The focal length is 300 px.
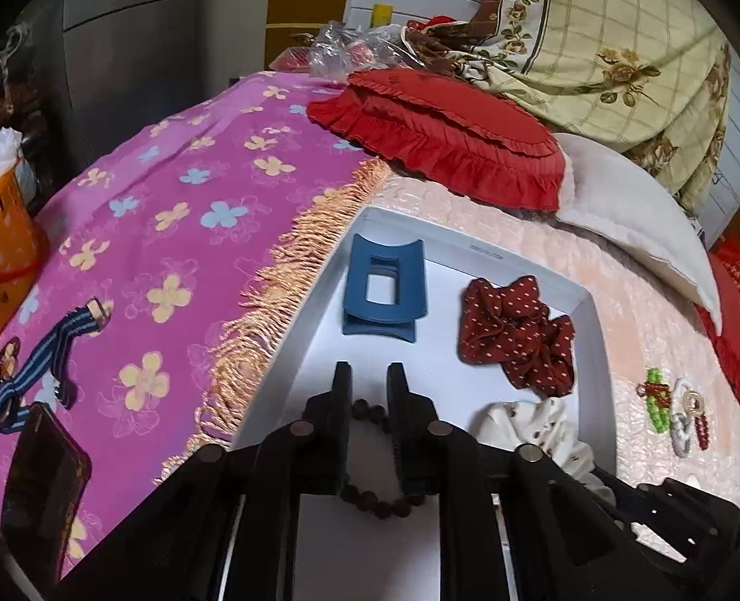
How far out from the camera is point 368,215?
0.715 ft

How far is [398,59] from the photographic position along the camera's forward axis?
0.554 m

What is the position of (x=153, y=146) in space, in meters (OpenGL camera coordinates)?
(-0.306, 0.220, -0.299)

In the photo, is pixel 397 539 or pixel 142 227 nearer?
pixel 397 539

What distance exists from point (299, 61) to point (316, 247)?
672 mm

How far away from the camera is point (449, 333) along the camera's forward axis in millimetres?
194

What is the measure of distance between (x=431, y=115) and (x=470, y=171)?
0.080 meters

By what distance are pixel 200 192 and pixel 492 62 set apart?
77.5cm

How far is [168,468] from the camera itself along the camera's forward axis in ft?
0.385

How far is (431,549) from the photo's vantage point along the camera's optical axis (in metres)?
0.111

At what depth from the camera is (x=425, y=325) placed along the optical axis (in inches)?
7.70

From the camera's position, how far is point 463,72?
0.549 m

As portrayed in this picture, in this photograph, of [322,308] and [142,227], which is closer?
[322,308]

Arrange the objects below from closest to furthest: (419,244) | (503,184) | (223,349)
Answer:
(223,349) → (419,244) → (503,184)

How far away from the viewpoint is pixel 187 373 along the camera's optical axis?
6.04 inches

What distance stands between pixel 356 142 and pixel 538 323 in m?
0.311

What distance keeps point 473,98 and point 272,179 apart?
28.4 cm

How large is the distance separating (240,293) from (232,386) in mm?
67

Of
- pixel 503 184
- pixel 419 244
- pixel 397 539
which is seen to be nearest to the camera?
pixel 397 539

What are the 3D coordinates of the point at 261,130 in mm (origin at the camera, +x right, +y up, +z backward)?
(-146, 232, -340)

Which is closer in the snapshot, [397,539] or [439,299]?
[397,539]

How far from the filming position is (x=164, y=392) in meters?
0.143

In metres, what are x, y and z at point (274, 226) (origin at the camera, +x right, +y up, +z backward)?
(-0.080, 0.062, -0.238)
